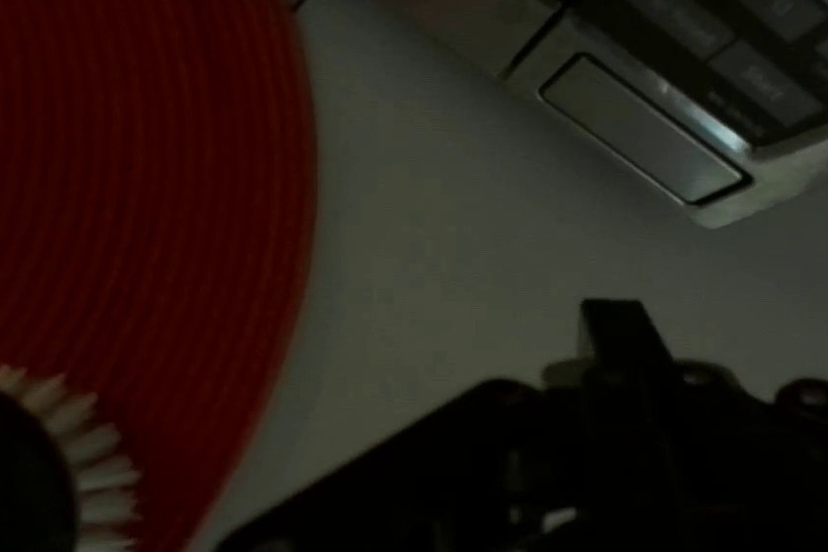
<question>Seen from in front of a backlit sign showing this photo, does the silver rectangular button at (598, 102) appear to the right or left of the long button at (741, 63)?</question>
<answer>left</answer>
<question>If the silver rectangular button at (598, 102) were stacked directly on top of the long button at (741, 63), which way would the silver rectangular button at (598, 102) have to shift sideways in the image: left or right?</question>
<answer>right</answer>
